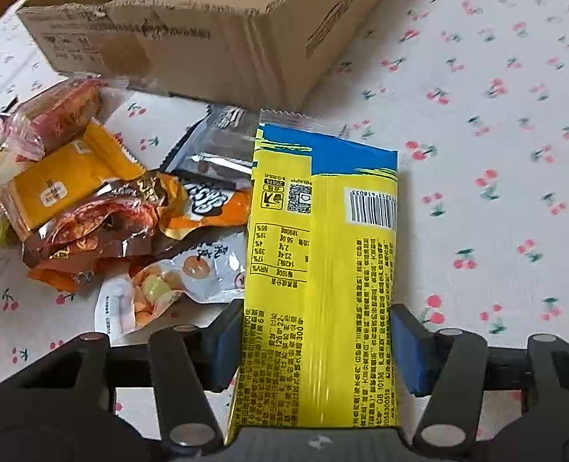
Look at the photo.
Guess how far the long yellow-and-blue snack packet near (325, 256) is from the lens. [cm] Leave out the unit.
14.5
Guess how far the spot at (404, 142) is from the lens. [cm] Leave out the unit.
22.4
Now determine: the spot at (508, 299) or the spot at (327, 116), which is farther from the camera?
spot at (327, 116)
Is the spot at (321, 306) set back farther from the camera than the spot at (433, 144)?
nope
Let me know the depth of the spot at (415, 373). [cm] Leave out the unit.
9.7
